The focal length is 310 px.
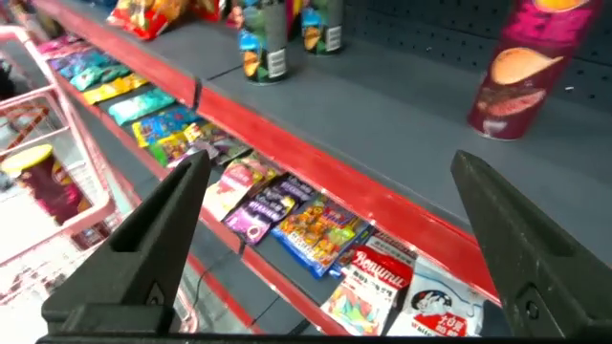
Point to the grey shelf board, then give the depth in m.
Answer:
(383, 124), 0.380 m

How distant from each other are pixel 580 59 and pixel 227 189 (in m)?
0.735

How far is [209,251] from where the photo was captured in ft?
3.898

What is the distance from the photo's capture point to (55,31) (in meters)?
1.605

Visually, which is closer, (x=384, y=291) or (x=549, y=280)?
(x=549, y=280)

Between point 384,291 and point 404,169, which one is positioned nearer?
point 404,169

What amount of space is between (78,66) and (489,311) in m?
1.731

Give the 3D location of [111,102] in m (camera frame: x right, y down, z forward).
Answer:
(-0.746, -0.277, 1.195)

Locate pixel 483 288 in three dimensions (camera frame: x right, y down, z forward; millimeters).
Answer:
(145, 93, 260)

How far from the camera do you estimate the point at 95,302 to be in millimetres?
66

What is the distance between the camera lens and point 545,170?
0.324m

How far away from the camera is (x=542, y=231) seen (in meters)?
0.086

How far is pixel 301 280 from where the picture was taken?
0.679 m

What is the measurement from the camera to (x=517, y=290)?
8.7 cm

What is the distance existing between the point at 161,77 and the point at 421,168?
441 millimetres

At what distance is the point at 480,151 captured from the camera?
34.5 centimetres

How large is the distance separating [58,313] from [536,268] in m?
0.108

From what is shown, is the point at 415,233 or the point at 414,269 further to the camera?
the point at 414,269

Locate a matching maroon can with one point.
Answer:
[521, 66]
